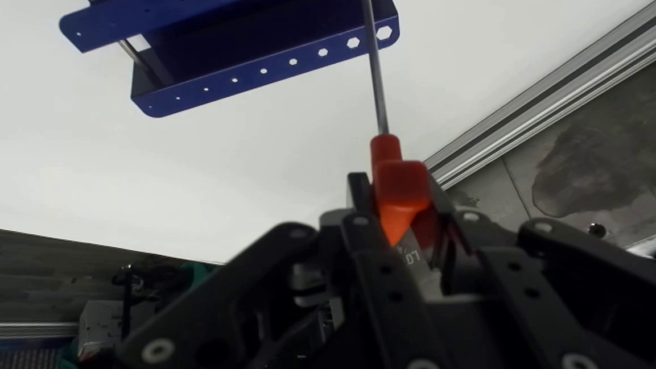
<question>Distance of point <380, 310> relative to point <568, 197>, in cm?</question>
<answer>48.7 centimetres</answer>
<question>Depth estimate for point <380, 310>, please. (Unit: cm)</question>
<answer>8.2 centimetres</answer>
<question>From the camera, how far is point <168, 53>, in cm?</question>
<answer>29.1 centimetres</answer>
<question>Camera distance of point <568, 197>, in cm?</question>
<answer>48.7 centimetres</answer>
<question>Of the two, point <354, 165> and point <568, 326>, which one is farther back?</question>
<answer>Point <354, 165></answer>
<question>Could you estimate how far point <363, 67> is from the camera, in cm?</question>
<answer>40.9 centimetres</answer>
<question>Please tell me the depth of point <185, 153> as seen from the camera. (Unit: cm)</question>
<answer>46.9 centimetres</answer>
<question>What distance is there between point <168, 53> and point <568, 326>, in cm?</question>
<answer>28.9 centimetres</answer>
